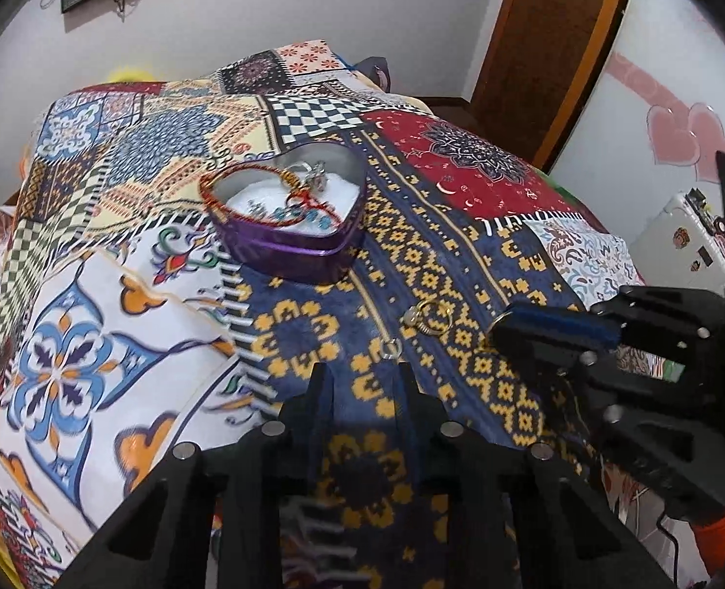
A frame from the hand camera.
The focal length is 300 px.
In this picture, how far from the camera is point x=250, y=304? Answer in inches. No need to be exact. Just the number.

6

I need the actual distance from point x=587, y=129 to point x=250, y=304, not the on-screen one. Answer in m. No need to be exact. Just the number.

1.20

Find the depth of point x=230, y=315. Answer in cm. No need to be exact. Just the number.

14

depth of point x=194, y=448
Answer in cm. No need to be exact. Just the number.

6

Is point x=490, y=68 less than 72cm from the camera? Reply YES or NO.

NO

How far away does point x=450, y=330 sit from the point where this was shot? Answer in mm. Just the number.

146

